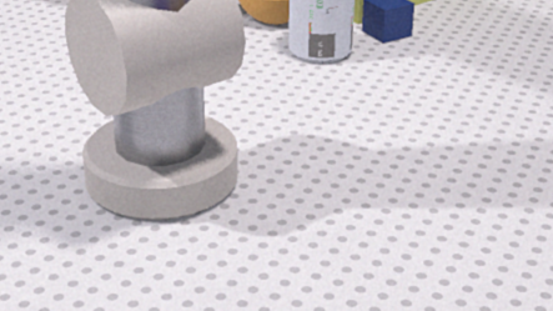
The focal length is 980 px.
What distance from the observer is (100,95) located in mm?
739

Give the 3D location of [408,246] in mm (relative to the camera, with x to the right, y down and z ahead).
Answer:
(99, 68, 741)

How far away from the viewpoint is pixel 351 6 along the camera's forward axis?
0.998 m

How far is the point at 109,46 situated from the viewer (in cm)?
70.0

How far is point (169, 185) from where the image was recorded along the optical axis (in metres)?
0.750

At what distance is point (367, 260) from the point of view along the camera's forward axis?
28.56 inches

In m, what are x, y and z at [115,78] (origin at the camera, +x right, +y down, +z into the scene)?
(-0.117, -0.056, 0.708)

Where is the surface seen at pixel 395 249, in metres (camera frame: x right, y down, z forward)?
(0.088, 0.070, 0.738)

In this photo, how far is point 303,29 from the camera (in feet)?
3.274

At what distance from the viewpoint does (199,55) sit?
0.725m

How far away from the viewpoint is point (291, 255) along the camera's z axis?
729 millimetres

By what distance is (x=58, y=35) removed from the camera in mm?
1075
